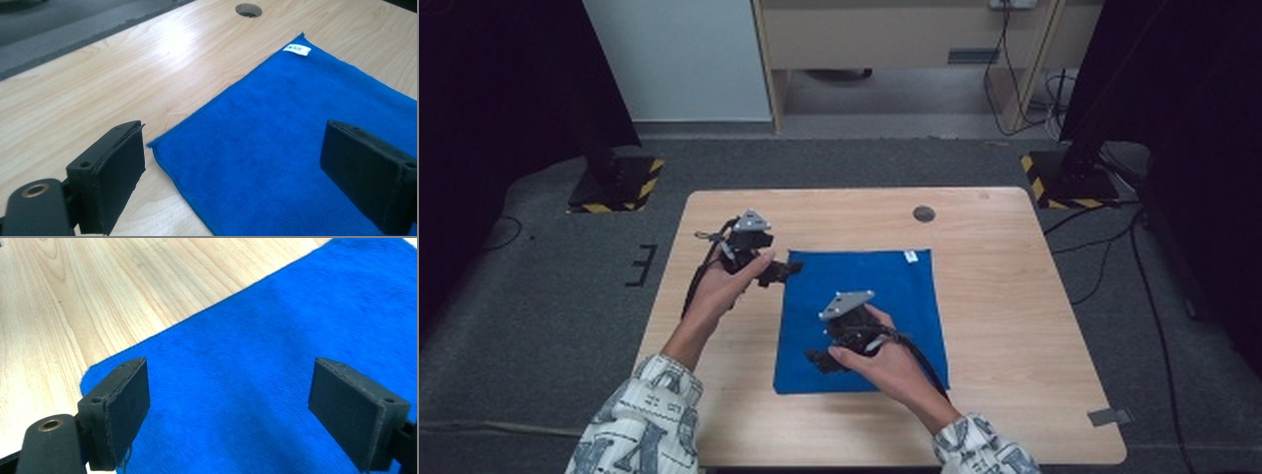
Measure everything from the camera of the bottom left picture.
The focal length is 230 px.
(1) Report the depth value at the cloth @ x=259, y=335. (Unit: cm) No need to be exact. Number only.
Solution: 17
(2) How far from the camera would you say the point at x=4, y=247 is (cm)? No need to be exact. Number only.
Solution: 25
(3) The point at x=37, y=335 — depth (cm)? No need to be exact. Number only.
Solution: 19
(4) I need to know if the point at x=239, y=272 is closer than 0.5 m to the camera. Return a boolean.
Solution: True
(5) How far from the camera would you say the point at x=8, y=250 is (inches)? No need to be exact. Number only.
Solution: 10
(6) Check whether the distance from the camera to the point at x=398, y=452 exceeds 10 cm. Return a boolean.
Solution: False
